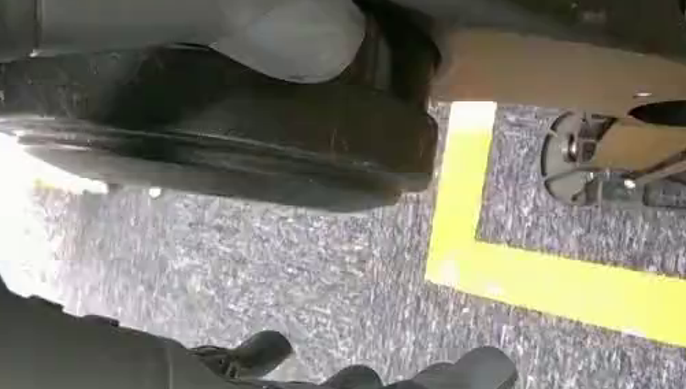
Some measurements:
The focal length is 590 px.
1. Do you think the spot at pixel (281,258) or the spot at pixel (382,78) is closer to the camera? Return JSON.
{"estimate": "spot at pixel (382,78)"}
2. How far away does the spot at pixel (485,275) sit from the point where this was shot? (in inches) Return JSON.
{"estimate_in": 29.7}
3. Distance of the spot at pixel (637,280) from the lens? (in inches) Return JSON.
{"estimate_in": 24.8}
